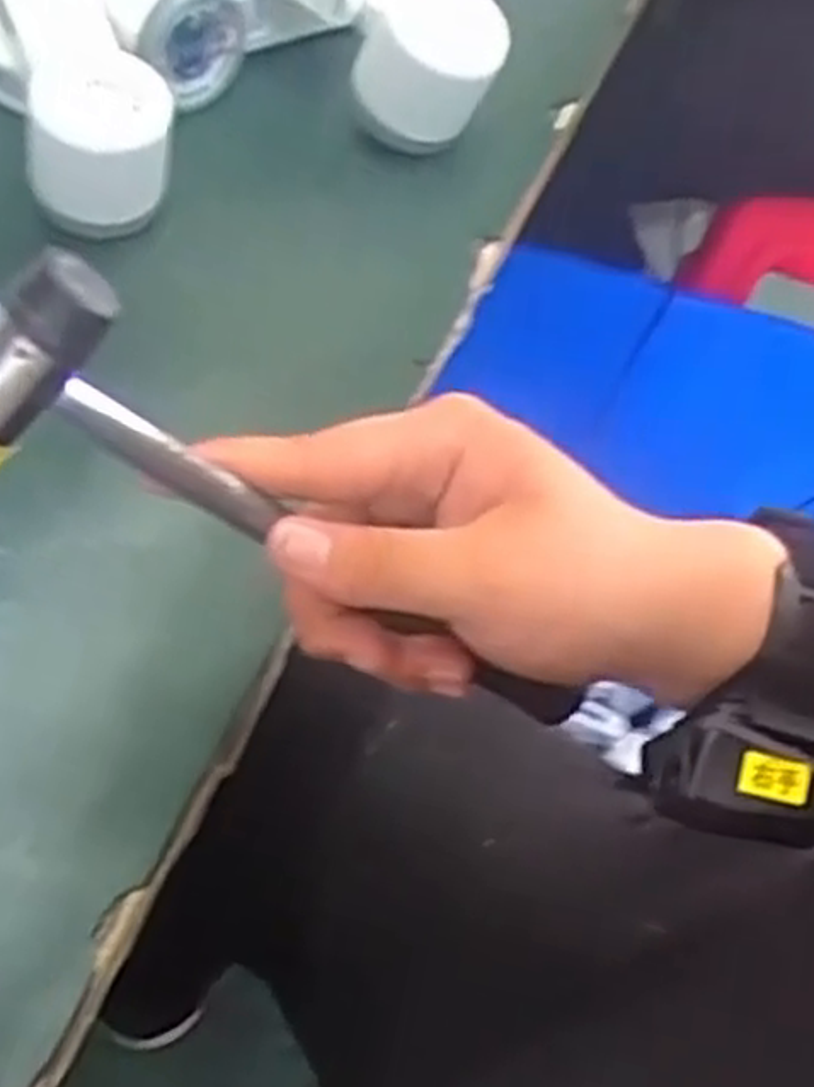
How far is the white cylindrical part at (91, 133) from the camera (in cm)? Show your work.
Edge pixels: (99, 53), (99, 239)
Physical span: about 7.9 cm
Span in the image = 239 - 53 = 186 px
Focal length: about 1200 px
Distance from the camera = focal length * physical span / span in the image = 1200 * 7.9 / 186 = 51.0 cm
